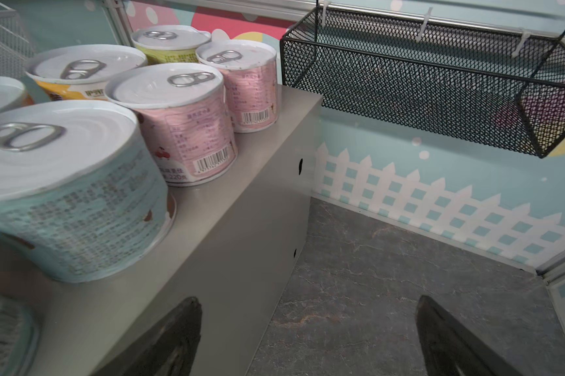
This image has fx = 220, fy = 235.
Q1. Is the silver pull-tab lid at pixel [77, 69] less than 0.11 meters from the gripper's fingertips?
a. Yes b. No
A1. b.

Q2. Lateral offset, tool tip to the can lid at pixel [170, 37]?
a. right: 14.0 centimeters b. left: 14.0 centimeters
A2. b.

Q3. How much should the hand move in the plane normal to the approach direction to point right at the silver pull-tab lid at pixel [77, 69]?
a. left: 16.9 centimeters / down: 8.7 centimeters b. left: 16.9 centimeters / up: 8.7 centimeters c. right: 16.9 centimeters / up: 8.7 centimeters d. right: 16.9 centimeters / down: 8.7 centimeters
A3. b.

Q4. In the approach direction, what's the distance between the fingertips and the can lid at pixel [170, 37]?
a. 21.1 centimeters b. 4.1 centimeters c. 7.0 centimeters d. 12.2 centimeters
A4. a.

